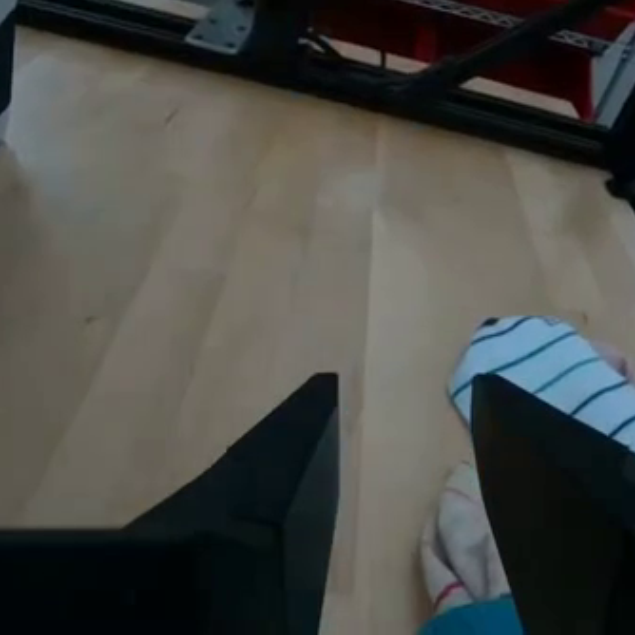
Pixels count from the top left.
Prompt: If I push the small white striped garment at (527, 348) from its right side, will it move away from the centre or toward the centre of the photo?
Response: toward the centre

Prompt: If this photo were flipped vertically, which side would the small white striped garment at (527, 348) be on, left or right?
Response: right

